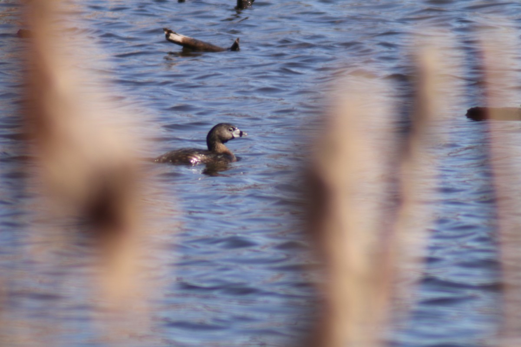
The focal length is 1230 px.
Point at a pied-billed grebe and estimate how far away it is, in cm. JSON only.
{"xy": [211, 152], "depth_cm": 373.6}
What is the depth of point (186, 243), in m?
2.962
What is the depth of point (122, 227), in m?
1.766
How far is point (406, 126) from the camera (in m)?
1.783
